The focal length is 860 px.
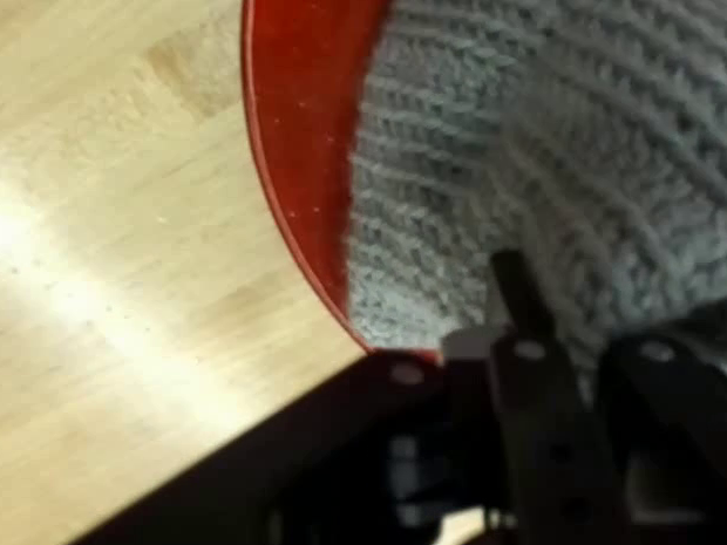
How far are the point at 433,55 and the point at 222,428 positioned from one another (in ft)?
0.555

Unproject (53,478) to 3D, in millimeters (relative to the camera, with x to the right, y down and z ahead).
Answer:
(-117, 77, 334)

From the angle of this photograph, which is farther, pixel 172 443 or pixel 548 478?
pixel 172 443

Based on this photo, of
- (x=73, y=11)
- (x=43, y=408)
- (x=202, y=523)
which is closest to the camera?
(x=202, y=523)

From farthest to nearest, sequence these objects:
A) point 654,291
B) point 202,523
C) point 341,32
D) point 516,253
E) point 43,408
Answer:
1. point 43,408
2. point 341,32
3. point 516,253
4. point 654,291
5. point 202,523

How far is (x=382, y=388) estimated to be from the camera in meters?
0.116

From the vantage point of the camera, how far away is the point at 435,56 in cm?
20.5

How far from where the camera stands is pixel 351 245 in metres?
0.241

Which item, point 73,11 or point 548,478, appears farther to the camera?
point 73,11

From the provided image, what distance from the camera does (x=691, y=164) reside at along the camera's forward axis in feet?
0.462

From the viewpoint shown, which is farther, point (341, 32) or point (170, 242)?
point (170, 242)

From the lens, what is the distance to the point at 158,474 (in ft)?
1.080

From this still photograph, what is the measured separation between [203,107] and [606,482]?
0.191m

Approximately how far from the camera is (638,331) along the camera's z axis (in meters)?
0.136

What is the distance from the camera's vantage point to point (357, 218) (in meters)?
0.236

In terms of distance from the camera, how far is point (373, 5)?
0.221 meters

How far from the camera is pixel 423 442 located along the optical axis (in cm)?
11.9

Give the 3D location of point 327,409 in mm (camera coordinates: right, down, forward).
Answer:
(-5, 18, 112)

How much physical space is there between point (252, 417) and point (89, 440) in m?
0.062

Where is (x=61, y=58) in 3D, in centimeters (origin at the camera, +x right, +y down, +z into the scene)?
(-8.8, -6.3, 25.0)

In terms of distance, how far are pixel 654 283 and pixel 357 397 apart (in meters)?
0.054

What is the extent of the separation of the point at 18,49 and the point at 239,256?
0.090 metres

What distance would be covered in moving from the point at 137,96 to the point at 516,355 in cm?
16.9
